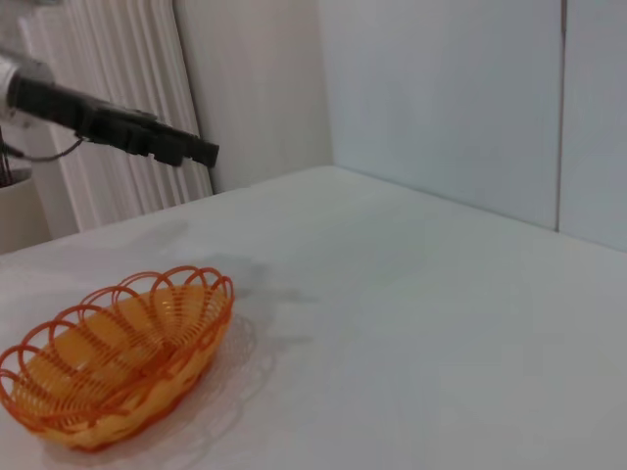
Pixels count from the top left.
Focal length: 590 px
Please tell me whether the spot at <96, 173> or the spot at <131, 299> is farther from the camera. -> the spot at <96, 173>
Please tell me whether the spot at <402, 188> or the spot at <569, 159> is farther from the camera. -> the spot at <402, 188>
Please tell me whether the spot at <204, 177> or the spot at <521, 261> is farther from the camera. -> the spot at <204, 177>
